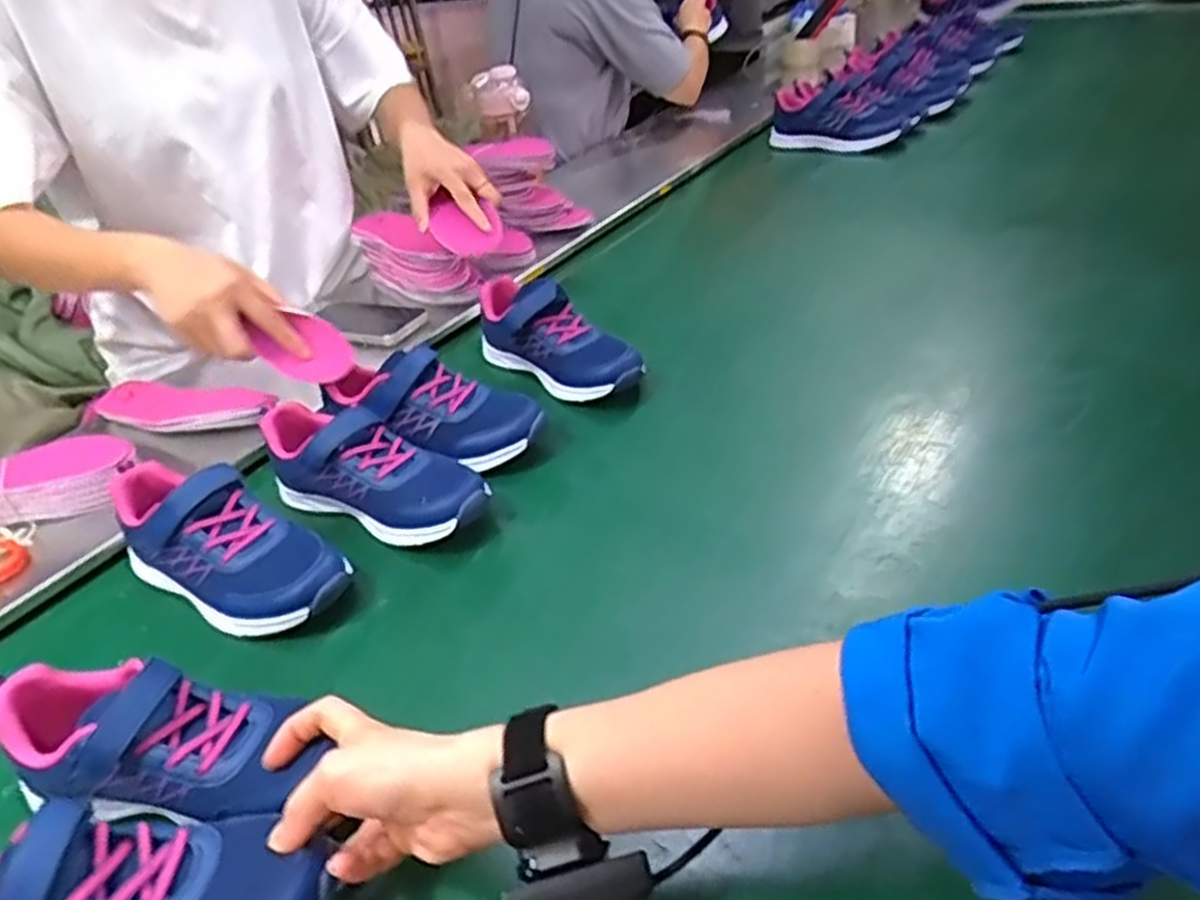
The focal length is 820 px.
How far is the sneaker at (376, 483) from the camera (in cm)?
68.8
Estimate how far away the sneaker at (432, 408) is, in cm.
74.9
